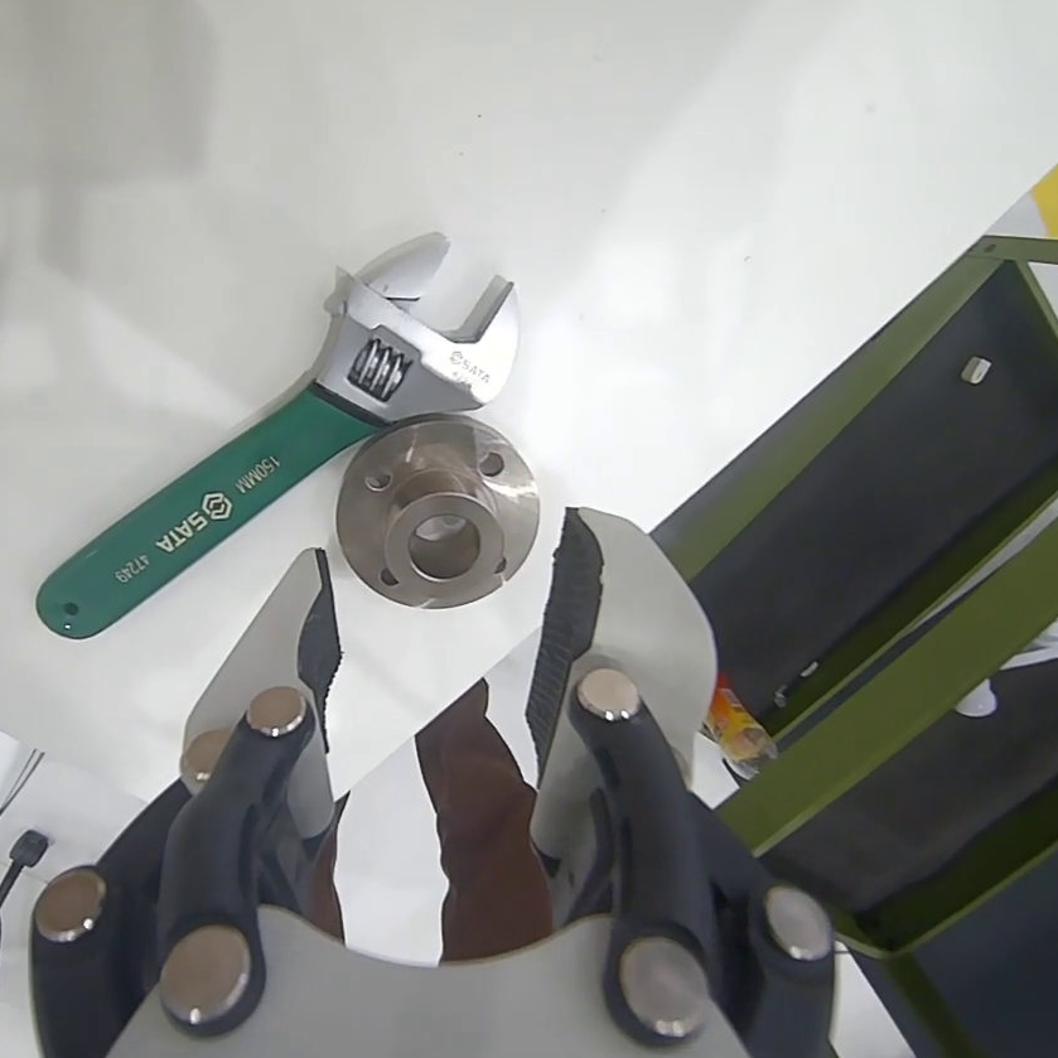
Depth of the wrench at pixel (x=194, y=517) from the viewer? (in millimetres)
157 mm
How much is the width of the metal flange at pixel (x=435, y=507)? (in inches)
2.1 in
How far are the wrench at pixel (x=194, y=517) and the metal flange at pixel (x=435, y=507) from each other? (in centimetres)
6.4 cm
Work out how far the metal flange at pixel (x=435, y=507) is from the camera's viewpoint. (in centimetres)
14.7 cm
